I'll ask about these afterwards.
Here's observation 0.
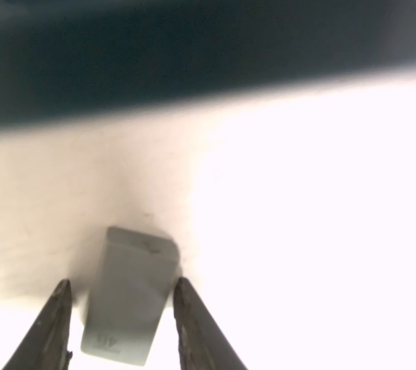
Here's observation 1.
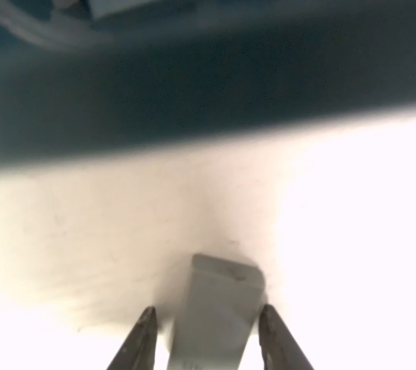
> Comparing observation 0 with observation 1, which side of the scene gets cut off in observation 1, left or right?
Right.
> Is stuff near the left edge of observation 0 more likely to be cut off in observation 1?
No.
